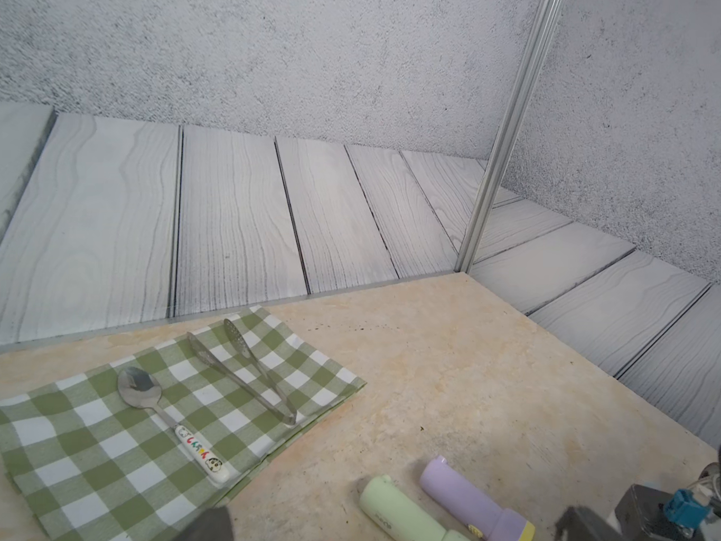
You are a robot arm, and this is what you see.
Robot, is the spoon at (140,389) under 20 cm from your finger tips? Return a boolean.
False
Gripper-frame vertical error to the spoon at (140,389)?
Down by 15.2 cm
